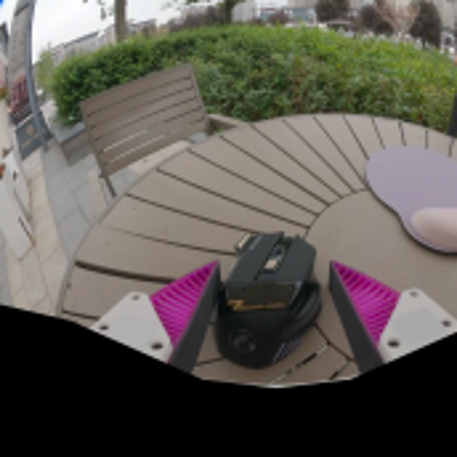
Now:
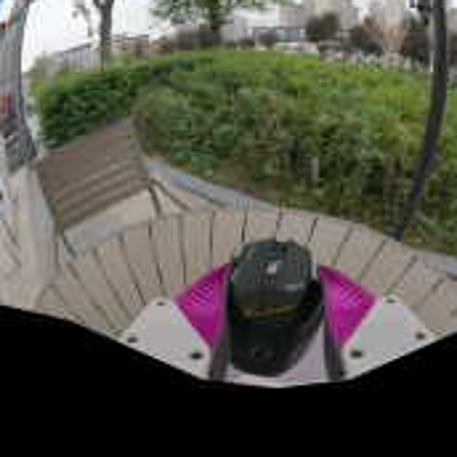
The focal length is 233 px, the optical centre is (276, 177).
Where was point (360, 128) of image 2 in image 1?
[392, 88]
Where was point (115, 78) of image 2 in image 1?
[136, 51]
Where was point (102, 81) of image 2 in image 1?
[123, 54]
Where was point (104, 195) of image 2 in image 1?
[161, 134]
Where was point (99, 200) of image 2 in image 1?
[154, 140]
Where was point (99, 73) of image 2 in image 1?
[120, 47]
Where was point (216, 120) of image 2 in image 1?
[247, 86]
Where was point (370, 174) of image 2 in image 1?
hidden
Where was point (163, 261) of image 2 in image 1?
[288, 144]
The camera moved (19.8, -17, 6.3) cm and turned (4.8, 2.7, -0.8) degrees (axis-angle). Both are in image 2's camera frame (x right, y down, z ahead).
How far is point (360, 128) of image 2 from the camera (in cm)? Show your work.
Match in image 1: (392, 88)
Lens distortion: too large to triangulate
Depth ≈ 138.9 cm
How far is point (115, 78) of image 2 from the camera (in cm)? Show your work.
Match in image 1: (136, 51)
Lens distortion: too large to triangulate
Depth ≈ 243.0 cm
